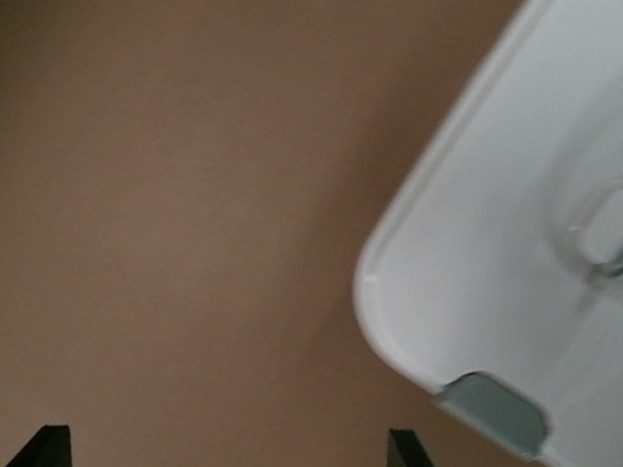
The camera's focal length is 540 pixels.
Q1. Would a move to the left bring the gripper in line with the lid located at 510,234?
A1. nope

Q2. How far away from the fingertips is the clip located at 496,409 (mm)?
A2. 213mm

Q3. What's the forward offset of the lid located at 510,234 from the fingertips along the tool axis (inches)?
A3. 5.6in

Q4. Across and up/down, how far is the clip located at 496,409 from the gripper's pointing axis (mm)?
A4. 146mm right / 52mm down

